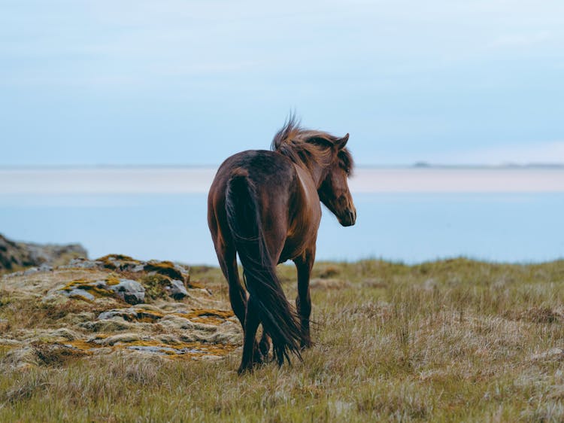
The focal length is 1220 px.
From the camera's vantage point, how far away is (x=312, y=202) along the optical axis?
1309cm

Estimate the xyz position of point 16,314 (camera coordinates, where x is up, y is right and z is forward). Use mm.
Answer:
(-1410, -3614, 16641)

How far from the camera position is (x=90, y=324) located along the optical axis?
1572cm

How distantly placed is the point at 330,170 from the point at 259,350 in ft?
10.6

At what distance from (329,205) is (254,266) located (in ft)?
15.6

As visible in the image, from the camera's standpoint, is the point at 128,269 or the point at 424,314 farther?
the point at 128,269

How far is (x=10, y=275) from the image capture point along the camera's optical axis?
75.7ft

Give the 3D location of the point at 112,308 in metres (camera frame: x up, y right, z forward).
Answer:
(-1.36, -2.39, 17.17)

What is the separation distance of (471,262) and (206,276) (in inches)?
291

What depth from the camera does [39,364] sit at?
510 inches

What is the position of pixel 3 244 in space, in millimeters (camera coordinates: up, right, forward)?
(-1036, -8824, 38656)

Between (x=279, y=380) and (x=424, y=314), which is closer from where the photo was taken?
(x=279, y=380)

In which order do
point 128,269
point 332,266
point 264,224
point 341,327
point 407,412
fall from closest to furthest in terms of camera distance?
point 407,412, point 264,224, point 341,327, point 128,269, point 332,266

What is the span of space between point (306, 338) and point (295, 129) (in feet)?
12.5

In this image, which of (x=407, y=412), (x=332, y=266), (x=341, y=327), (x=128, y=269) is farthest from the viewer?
(x=332, y=266)

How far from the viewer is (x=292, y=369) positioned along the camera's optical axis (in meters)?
11.9

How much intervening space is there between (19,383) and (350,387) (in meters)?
3.03

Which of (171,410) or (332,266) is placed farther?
(332,266)

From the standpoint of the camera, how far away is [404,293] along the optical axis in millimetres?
20234

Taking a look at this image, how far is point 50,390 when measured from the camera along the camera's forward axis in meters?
10.8

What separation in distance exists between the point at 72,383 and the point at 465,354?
4.37 metres

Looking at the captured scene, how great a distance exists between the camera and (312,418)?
918 cm

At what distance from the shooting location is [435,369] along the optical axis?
1180 cm
